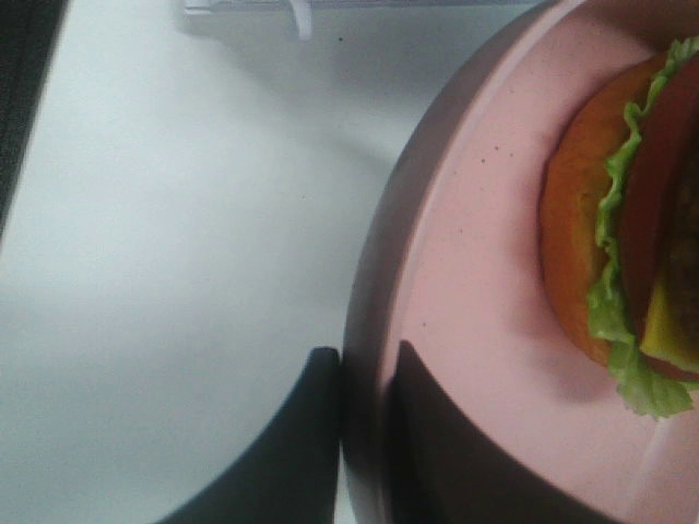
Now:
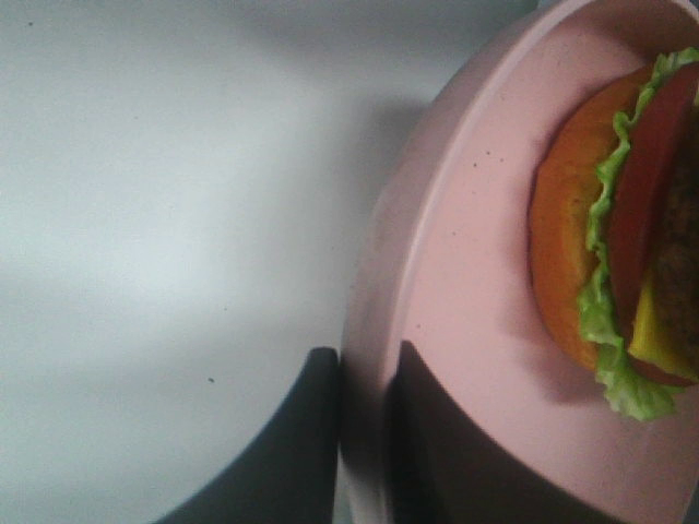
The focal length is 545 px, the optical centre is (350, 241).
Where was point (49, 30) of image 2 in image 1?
[388, 113]
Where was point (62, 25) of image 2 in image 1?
[392, 110]
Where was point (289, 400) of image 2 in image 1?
on the gripper
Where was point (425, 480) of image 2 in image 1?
on the gripper
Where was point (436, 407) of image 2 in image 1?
on the gripper
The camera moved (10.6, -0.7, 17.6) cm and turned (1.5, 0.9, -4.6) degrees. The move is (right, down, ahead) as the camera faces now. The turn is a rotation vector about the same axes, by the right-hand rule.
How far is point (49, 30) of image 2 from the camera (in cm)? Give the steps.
In image 1: (388, 113)
Lens distortion: small
Without the rotation = (388, 113) rotated by (-1.5, -0.9, 4.6) degrees = (389, 131)
Disparity in x = 389 - 49 = 340 px
Pixels from centre = 389 - 350 = 39 px
Depth = (focal length · move right - pixels from centre · move ahead) / disparity = (545 · 10.6 - 39 · 17.6) / 340 = (5777 - 686.4) / 340 = 5090.6 / 340 = 15.0 cm
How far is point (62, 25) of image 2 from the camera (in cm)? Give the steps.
In image 1: (392, 110)
Lens distortion: small
Without the rotation = (392, 110) rotated by (-1.5, -0.9, 4.6) degrees = (393, 129)
Disparity in x = 393 - 62 = 331 px
Pixels from centre = 393 - 350 = 43 px
Depth = (focal length · move right - pixels from centre · move ahead) / disparity = (545 · 10.6 - 43 · 17.6) / 331 = (5777 - 756.8) / 331 = 5020.2 / 331 = 15.2 cm
